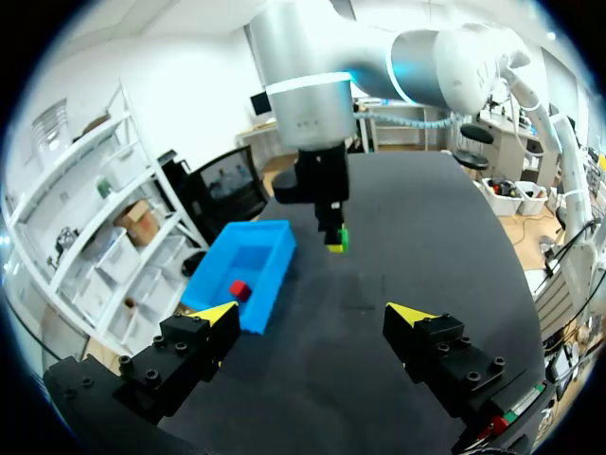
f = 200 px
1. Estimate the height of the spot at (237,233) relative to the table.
4.4 cm.
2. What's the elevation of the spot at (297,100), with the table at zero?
29.7 cm.
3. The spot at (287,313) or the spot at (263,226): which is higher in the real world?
The spot at (263,226).
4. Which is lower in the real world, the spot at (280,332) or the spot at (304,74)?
The spot at (280,332).
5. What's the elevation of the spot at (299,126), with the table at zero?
26.8 cm.
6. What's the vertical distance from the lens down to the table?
30.4 cm.
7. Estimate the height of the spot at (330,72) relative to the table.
32.1 cm.
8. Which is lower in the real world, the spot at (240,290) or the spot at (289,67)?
The spot at (240,290).
